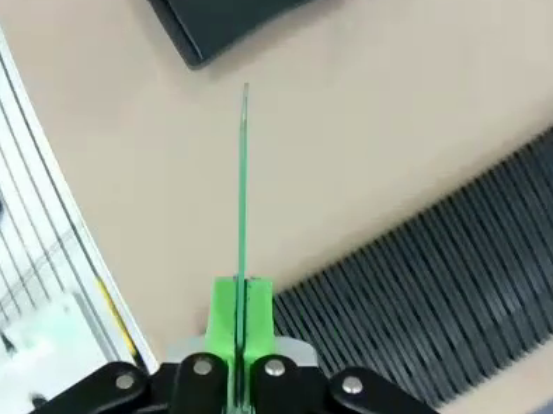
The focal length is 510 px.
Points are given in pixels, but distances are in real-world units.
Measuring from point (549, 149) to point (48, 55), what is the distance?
54.9 centimetres

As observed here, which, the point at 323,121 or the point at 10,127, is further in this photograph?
the point at 10,127

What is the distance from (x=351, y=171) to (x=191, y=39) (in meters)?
0.213

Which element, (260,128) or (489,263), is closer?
(489,263)

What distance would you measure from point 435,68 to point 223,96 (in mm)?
217

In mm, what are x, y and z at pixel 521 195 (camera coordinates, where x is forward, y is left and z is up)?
(445, -236, 8)

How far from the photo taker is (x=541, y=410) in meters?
1.296

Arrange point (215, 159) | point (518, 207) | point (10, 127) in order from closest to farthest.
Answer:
point (518, 207), point (215, 159), point (10, 127)

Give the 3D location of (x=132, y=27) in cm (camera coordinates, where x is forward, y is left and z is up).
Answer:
(50.5, 15.5, 19.5)

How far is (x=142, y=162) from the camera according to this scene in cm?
50.7

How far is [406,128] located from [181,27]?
0.253 m

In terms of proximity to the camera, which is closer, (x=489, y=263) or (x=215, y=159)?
(x=489, y=263)

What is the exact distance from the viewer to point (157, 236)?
1.664ft

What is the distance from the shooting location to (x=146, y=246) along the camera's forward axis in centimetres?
50.9

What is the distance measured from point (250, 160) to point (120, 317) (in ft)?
1.047

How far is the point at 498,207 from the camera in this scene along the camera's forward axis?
448 mm

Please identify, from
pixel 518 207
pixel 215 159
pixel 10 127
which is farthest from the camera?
pixel 10 127

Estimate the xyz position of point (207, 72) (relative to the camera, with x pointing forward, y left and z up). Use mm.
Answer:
(498, 70, 138)

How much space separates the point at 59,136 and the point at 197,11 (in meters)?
0.206

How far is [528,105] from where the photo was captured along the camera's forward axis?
0.462 metres

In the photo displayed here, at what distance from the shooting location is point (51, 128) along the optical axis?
0.519 m

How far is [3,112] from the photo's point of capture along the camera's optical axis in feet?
2.210

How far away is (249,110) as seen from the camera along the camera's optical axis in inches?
19.48
